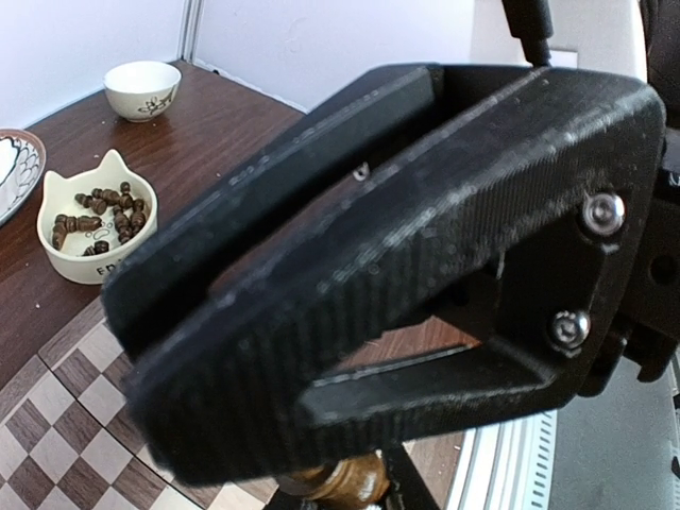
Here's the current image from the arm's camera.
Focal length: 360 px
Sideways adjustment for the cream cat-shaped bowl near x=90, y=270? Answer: 23.4 centimetres to the left
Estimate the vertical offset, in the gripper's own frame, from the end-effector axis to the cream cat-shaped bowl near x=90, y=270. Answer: 2.5 centimetres down
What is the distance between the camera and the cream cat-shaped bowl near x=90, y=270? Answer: about 26.2 centimetres
